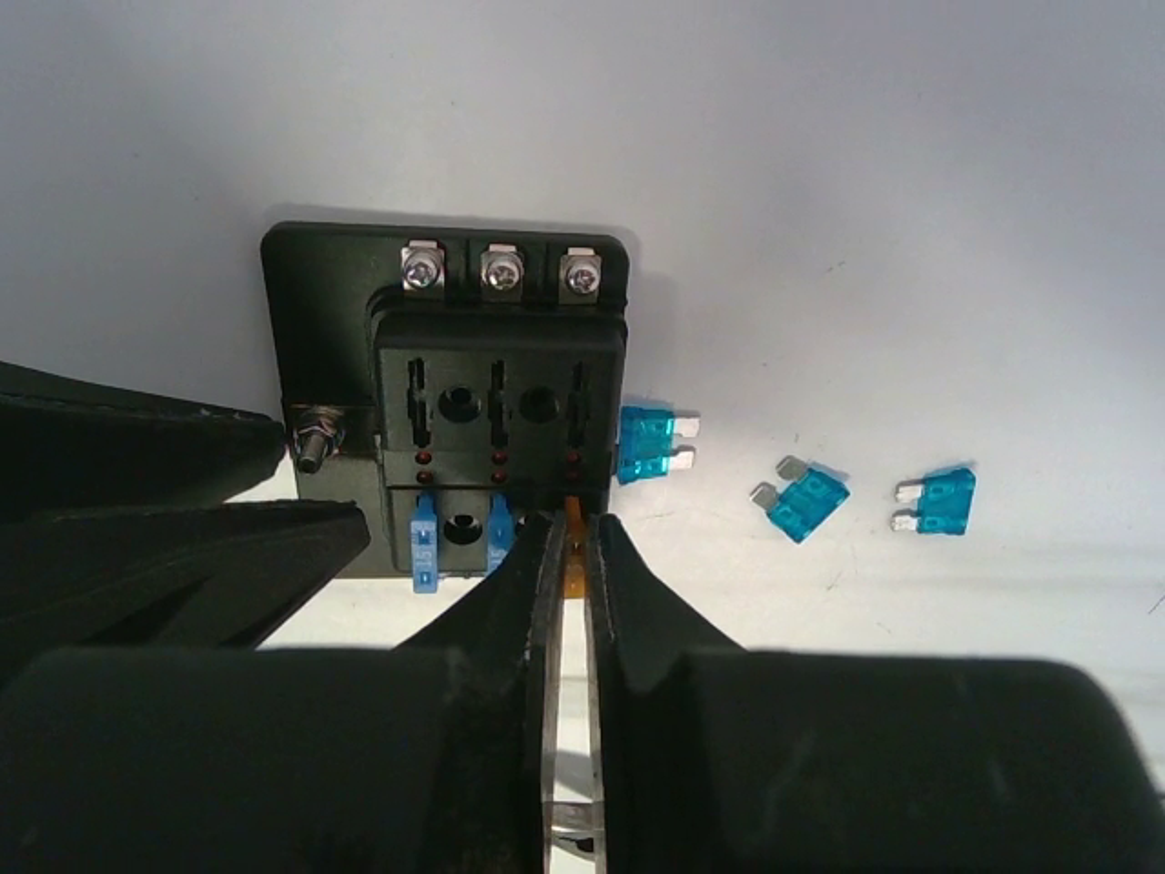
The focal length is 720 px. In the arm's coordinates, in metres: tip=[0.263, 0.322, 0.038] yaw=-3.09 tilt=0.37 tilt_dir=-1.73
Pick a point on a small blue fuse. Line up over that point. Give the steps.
Small blue fuse: pixel (648, 432)
Going straight down, the gripper lands at: (560, 528)
Offset right in the image ≈ 0.022 m
Offset up in the image ≈ 0.011 m
Image right, in the arm's axes = (cos(yaw), sin(yaw)) = (cos(-3.09), sin(-3.09)) = (-0.999, -0.052)
Image up, in the arm's axes = (-sin(yaw), cos(yaw)) = (0.052, -0.999)
Move = offset right × image right + offset up × image up = 0.022 × (-0.999, -0.052) + 0.011 × (0.052, -0.999) = (-0.021, -0.012) m
Goal = tip + move = (0.263, 0.322) + (-0.021, -0.012) = (0.242, 0.310) m
Length of the move = √((-0.021)² + (-0.012)²) = 0.024 m
Already lined up (within 0.02 m)? 0.024 ≥ 0.02, so no
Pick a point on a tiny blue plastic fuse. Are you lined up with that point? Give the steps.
Tiny blue plastic fuse: pixel (423, 528)
Going straight down, the gripper lands at: (560, 528)
Offset right in the image ≈ -0.027 m
Offset up in the image ≈ 0.006 m
Image right, in the arm's axes = (cos(yaw), sin(yaw)) = (cos(-3.09), sin(-3.09)) = (-0.999, -0.052)
Image up, in the arm's axes = (-sin(yaw), cos(yaw)) = (0.052, -0.999)
Move = offset right × image right + offset up × image up = -0.027 × (-0.999, -0.052) + 0.006 × (0.052, -0.999) = (0.027, -0.005) m
Goal = tip + move = (0.263, 0.322) + (0.027, -0.005) = (0.290, 0.317) m
Length of the move = √(0.027² + (-0.005)²) = 0.027 m
Lined up (within 0.02 m)? 0.027 ≥ 0.02, so no
